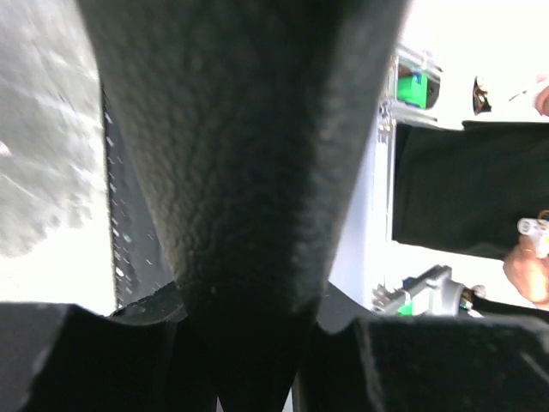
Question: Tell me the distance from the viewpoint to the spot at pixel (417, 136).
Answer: ~0.930 meters

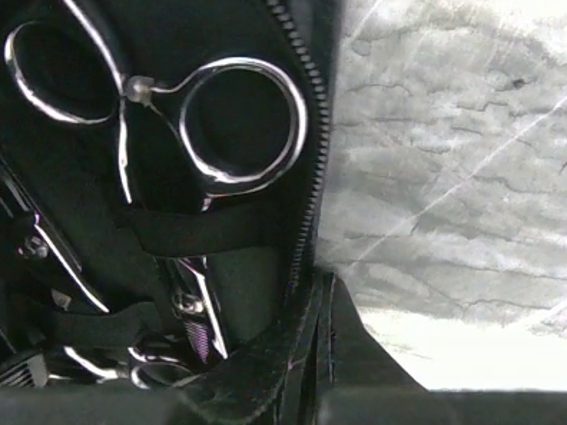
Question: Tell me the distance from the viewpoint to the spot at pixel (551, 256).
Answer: ~0.115 meters

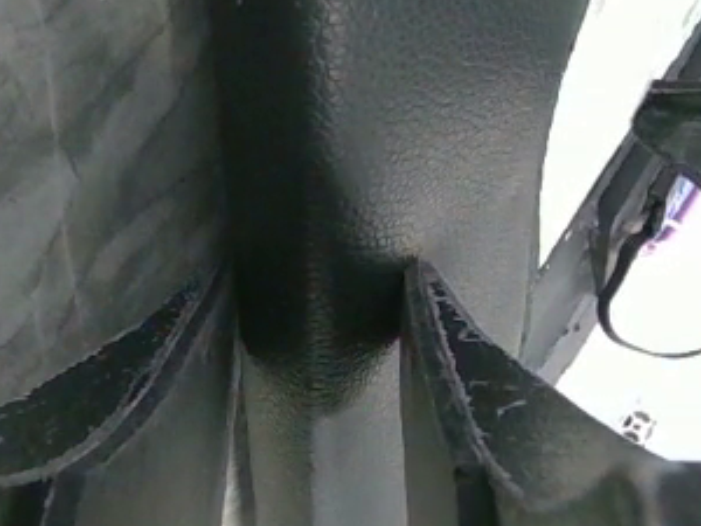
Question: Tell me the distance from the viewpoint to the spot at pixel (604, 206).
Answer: ~0.365 meters

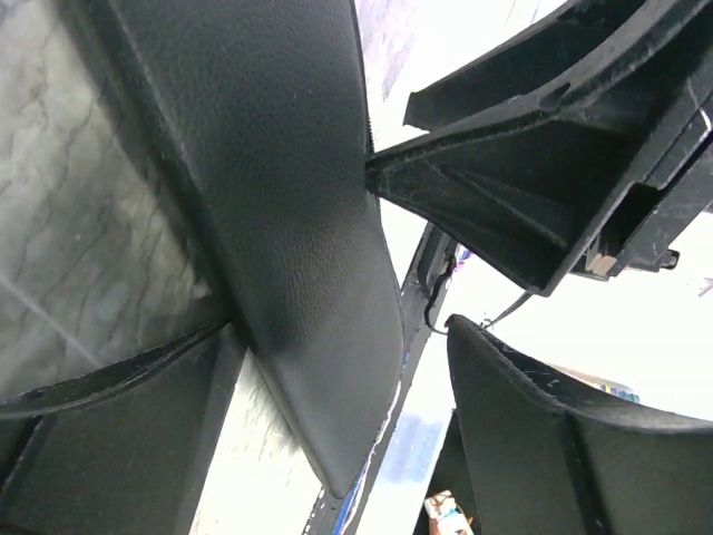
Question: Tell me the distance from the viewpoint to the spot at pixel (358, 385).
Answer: ~0.214 meters

